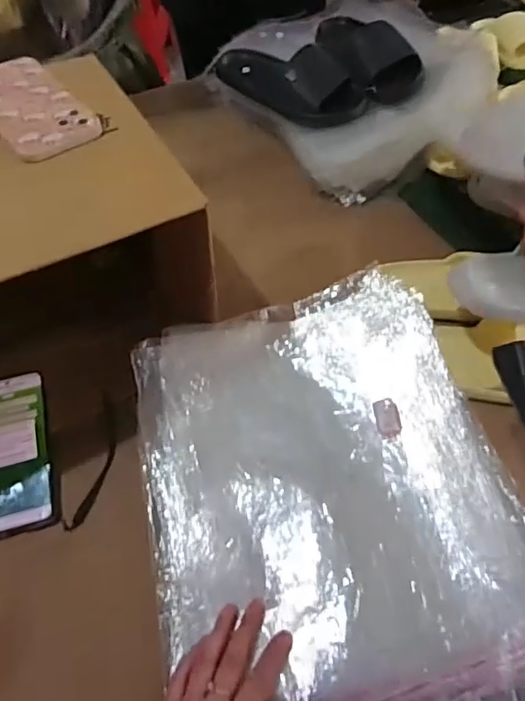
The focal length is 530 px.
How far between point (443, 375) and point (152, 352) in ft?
1.043

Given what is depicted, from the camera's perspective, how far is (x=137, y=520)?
566mm

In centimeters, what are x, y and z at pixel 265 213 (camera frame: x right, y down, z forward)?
(0.6, -22.2, 83.8)

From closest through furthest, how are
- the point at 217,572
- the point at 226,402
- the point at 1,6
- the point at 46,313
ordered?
1. the point at 217,572
2. the point at 226,402
3. the point at 46,313
4. the point at 1,6

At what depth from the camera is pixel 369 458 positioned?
562 mm

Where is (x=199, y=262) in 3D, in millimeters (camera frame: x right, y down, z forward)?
(-65, -93, 549)

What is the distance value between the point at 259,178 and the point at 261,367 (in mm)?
376

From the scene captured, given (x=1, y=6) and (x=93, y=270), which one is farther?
(x=1, y=6)

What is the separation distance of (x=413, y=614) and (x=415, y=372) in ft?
0.760

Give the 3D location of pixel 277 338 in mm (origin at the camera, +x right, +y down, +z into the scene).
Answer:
(18, -16, 625)

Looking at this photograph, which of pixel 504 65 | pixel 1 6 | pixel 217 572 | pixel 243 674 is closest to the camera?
pixel 243 674

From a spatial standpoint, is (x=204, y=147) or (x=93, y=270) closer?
(x=93, y=270)

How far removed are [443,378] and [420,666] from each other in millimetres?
268

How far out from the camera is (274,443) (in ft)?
1.879

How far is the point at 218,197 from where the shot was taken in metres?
0.837

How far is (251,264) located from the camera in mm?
838

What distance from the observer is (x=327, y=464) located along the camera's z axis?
0.563 m

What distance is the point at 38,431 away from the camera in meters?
0.584

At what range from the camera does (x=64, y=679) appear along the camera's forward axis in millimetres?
502

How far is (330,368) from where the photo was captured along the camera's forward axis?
605mm

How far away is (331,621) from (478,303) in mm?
360

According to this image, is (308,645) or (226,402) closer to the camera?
(308,645)

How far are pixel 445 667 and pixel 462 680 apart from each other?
16mm
